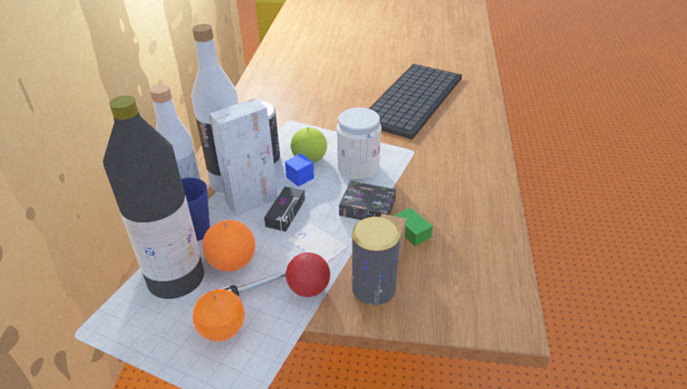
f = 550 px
closer one (the surface at [396, 368], the surface at [267, 270]) ... the surface at [267, 270]
closer one (the surface at [356, 30], the card @ [318, 242]) ... the card @ [318, 242]
closer one (the jar @ [358, 143], the keyboard @ [413, 99]) ... the jar
closer one (the surface at [160, 6], the surface at [372, 176]) ... the surface at [372, 176]
closer one (the surface at [199, 187], the surface at [40, 237]) ... the surface at [199, 187]
the box @ [366, 200] distance to camera ... 94 cm
line length the surface at [40, 237] to the card @ [318, 242] ... 59 cm
